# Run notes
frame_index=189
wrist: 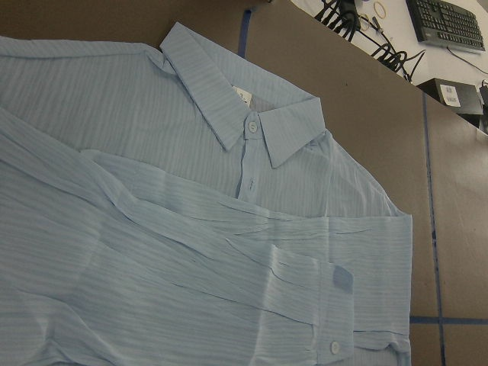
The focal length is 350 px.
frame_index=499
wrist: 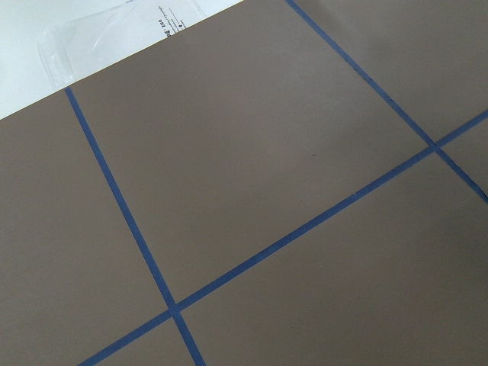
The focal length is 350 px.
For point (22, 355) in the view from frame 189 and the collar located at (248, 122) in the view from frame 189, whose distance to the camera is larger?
collar located at (248, 122) in the view from frame 189

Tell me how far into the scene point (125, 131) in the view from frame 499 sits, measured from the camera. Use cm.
53.2

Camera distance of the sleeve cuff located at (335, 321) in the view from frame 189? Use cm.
40.8

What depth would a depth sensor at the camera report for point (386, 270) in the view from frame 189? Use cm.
47.9

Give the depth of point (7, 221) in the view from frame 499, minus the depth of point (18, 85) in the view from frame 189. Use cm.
21.5

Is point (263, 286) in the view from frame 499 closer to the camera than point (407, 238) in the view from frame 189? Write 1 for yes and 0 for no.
1

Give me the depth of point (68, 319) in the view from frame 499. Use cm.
42.5

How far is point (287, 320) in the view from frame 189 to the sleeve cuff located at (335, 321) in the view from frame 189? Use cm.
7.3

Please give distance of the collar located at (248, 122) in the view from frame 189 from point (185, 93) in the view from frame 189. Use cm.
7.7

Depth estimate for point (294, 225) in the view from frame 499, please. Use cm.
45.2

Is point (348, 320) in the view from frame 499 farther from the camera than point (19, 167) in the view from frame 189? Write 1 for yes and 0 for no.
1

